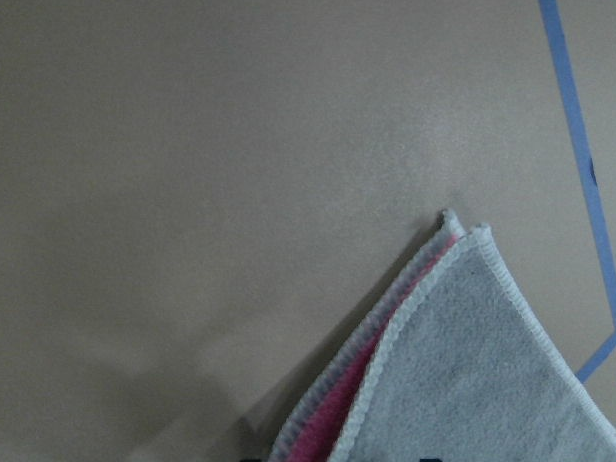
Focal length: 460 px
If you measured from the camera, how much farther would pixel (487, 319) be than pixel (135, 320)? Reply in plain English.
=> I'd say 5.6 cm.
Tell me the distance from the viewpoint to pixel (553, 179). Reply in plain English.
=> Approximately 20.4 cm.
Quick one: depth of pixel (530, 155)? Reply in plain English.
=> Somewhere near 19.5 cm.
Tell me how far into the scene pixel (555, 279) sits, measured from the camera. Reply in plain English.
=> Maybe 21.6 cm.
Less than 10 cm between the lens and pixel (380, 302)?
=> No.
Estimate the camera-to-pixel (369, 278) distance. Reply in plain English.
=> About 16.9 cm.
